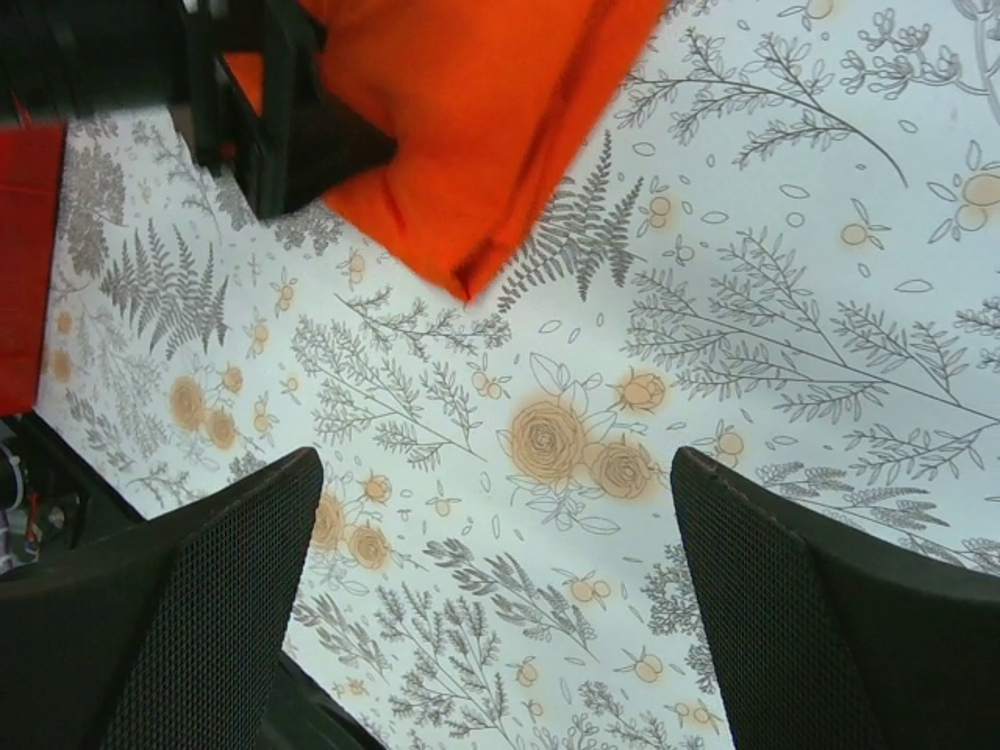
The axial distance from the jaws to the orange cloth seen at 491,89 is 20.1 cm.
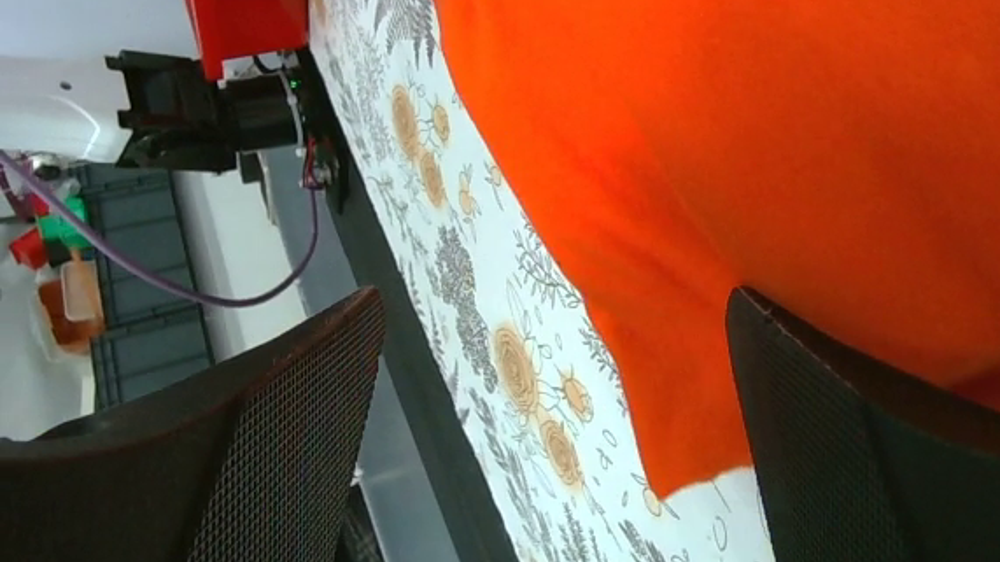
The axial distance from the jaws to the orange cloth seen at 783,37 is 2.2 cm.
